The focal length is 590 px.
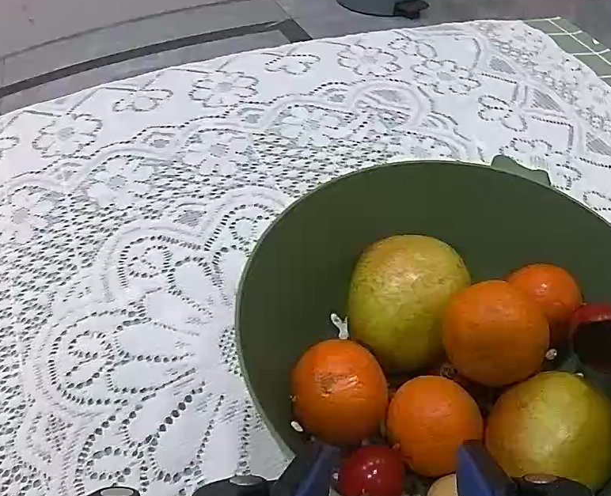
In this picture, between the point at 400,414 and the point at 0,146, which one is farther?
the point at 0,146

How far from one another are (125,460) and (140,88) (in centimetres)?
34.9

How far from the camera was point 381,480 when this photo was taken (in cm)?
23.5

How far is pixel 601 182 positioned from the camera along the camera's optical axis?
0.429m

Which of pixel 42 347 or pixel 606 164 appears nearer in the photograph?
pixel 42 347

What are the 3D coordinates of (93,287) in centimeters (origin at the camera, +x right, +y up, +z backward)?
(-13.0, -2.1, -34.5)

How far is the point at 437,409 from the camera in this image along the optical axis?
0.792ft

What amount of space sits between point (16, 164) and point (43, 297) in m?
0.155

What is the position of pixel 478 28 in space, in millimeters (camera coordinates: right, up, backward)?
(187, 253, -618)

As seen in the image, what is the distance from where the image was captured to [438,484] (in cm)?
23.6

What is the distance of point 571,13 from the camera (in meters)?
1.787

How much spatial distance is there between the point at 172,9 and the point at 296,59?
124.2cm

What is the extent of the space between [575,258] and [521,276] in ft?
0.113

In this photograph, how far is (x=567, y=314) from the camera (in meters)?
0.269

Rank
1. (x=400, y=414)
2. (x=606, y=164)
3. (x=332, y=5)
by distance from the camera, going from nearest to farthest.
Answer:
(x=400, y=414), (x=606, y=164), (x=332, y=5)

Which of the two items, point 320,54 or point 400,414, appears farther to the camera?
point 320,54

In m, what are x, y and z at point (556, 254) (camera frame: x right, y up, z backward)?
(0.132, -0.002, -0.292)

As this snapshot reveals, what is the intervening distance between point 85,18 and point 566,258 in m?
1.587

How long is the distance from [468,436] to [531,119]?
1.124 ft

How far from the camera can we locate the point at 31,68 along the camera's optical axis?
1435mm

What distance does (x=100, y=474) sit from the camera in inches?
10.31

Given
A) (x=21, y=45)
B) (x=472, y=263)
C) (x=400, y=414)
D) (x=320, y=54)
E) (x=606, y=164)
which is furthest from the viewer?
(x=21, y=45)

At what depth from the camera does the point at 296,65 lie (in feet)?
1.758
